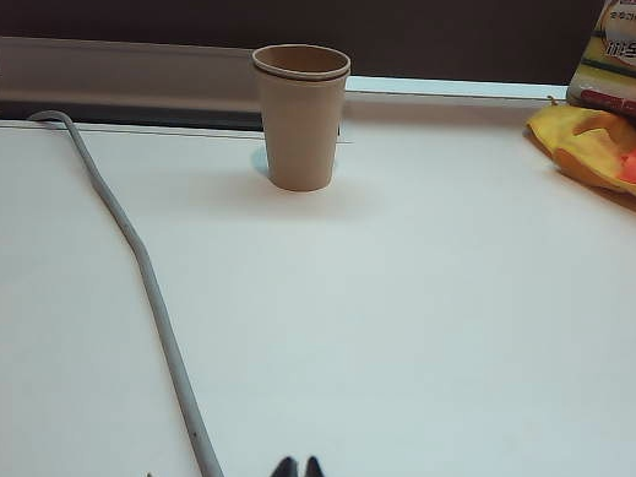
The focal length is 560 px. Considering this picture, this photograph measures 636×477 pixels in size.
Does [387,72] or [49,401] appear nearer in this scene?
[49,401]

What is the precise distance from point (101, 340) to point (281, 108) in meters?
0.211

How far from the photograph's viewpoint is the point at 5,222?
16.07 inches

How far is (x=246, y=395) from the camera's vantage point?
278mm

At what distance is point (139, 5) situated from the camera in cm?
62.2

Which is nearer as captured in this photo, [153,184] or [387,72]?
[153,184]

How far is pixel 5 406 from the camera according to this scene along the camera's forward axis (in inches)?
10.64

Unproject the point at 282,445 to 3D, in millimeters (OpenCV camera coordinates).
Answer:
(-16, 94, 252)

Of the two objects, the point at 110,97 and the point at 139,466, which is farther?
the point at 110,97

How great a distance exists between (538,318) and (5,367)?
0.296 meters

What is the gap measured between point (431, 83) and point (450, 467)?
0.525m

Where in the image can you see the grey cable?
[159, 315]

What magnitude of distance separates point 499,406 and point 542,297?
10.5cm

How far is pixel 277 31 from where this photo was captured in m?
0.634

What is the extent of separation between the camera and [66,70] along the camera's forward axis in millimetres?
629

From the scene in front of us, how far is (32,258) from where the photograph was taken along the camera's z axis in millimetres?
372

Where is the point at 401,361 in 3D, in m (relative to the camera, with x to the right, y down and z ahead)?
(0.045, 0.067, 0.300)

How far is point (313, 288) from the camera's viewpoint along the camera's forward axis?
1.154 ft
